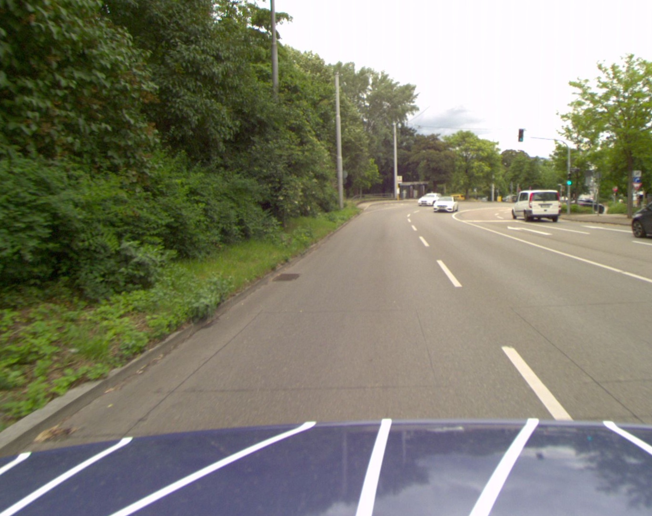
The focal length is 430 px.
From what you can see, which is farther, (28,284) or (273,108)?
(273,108)

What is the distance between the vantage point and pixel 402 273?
31.1ft

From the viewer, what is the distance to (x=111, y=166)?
6557 millimetres

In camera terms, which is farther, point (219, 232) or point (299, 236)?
point (299, 236)

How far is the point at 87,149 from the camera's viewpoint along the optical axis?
6.50m

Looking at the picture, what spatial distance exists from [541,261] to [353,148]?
27677 millimetres

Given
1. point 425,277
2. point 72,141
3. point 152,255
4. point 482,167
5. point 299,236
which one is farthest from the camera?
point 482,167

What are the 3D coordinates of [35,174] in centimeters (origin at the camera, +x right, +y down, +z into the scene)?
(-337, -102, 561)

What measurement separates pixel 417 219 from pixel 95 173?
24189mm

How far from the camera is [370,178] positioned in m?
61.2

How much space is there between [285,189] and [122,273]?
7819 mm

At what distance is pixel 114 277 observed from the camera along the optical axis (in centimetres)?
596

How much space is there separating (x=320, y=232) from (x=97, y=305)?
462 inches

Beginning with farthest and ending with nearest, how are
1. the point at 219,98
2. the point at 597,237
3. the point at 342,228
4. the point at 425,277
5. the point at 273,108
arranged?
the point at 342,228
the point at 597,237
the point at 273,108
the point at 219,98
the point at 425,277

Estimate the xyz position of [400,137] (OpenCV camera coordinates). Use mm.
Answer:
(12894, -20225, 70180)

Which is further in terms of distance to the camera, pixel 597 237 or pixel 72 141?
pixel 597 237

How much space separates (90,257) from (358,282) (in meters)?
4.66

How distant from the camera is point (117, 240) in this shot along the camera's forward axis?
624 cm

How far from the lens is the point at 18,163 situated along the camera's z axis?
16.7ft

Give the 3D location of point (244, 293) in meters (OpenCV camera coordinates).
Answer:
(-1.28, 0.55, 7.67)

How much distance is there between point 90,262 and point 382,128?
66.9 metres

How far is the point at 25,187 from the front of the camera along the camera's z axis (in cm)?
474

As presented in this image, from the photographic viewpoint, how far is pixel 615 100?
20381 mm
